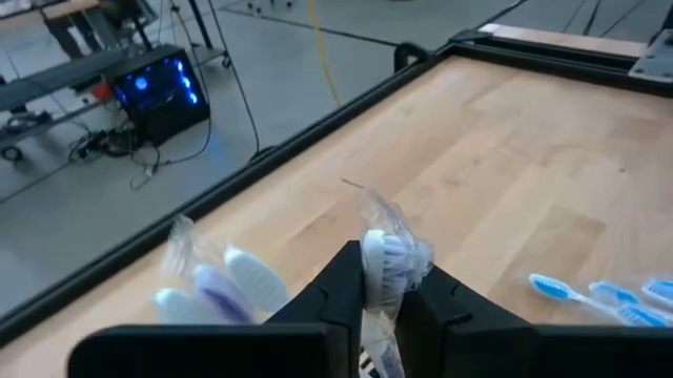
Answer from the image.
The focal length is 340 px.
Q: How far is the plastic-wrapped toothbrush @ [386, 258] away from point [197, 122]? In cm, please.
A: around 268.6 centimetres
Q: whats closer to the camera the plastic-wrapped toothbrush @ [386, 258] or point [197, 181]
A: the plastic-wrapped toothbrush @ [386, 258]
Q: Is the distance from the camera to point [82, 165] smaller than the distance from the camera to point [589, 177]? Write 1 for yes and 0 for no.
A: 0
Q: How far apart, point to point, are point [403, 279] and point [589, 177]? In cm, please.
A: around 39.4 centimetres
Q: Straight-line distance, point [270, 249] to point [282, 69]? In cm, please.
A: around 287.1 centimetres
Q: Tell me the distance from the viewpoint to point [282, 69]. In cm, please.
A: around 296.8 centimetres
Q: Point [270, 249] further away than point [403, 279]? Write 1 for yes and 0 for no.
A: 1
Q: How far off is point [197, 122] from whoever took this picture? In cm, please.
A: around 249.7 centimetres
